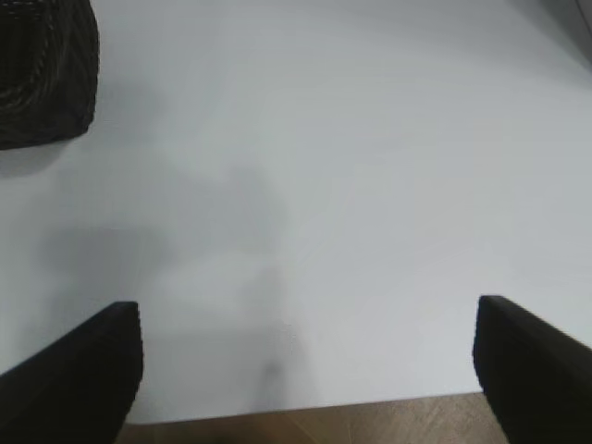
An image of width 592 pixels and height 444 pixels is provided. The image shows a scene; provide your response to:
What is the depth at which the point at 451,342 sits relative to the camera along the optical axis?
319 millimetres

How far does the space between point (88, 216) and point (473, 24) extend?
383 mm

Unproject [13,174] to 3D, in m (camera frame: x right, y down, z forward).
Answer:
(-0.233, -0.030, 0.391)

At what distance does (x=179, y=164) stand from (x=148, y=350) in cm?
14.9

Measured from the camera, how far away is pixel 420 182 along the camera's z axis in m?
0.375

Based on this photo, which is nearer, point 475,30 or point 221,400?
point 221,400

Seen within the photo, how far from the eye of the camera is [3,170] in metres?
0.392

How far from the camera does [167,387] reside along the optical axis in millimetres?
311

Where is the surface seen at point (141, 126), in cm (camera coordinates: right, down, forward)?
(-13.4, -7.3, 40.8)

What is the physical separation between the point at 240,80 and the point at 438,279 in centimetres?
24.2

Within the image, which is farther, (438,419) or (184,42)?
(184,42)

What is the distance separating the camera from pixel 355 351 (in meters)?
0.318

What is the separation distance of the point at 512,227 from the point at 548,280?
0.147 ft

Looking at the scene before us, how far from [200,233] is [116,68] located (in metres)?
0.192

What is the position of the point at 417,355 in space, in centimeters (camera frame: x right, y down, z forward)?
(7.9, 9.5, 31.6)

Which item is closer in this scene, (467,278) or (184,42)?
(467,278)

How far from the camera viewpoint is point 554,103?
407 mm

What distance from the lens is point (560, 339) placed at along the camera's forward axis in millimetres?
92

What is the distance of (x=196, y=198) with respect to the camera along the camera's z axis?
0.375 m

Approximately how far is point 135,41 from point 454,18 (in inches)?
11.99

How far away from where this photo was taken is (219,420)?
0.982 ft
